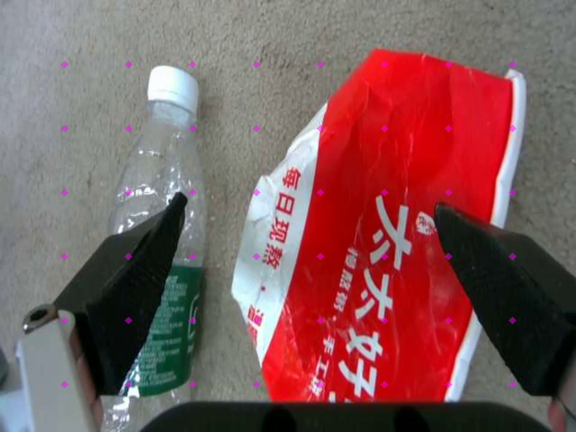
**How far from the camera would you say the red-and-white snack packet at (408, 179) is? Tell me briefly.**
4.6 inches from the camera.

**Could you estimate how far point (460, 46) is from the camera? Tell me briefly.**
The camera is 5.6 inches from point (460, 46).

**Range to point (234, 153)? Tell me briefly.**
About 7.3 inches from the camera.

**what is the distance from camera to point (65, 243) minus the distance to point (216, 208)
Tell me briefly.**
It's 2.1 inches farther away.

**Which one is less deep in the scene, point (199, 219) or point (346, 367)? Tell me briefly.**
Point (346, 367) is closer.

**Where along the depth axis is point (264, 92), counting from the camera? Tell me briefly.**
Looks like 7.1 inches.

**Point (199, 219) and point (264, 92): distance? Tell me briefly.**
Approximately 2.8 inches.

